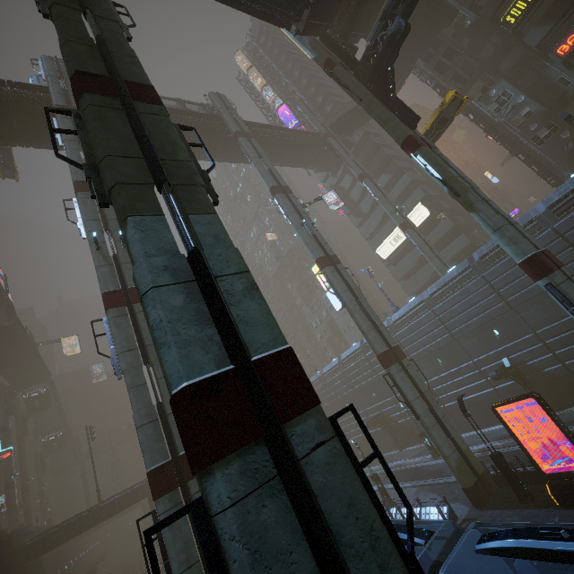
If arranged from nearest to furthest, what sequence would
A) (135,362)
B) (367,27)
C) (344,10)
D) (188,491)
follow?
(188,491) < (135,362) < (344,10) < (367,27)

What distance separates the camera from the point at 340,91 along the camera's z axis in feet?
177

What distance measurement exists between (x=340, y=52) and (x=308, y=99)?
38.9 m

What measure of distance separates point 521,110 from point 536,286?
20421mm

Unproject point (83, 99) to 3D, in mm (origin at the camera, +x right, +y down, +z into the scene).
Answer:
(-5093, -4711, 7195)

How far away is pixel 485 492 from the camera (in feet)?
56.4

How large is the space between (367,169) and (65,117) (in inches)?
1554

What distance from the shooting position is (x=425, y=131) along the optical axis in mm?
23297

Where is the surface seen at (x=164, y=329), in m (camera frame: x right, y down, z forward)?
(-1.94, 0.68, 4.55)

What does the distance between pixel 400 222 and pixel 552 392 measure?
69.4 ft

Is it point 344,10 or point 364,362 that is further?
point 364,362

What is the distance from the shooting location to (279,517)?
3688 mm

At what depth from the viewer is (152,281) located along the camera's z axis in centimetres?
493

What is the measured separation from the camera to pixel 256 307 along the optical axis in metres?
5.48

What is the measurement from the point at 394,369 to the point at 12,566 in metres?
40.4

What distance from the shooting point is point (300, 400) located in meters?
4.69

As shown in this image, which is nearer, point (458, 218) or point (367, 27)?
point (367, 27)

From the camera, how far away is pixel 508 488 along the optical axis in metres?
17.2

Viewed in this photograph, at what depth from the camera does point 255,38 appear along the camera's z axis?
206 feet

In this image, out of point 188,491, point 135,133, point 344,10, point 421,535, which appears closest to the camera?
point 135,133

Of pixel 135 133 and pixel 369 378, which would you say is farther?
pixel 369 378

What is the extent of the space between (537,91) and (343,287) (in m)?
30.5

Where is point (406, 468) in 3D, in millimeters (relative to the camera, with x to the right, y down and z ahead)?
(12301, 18658, 29484)
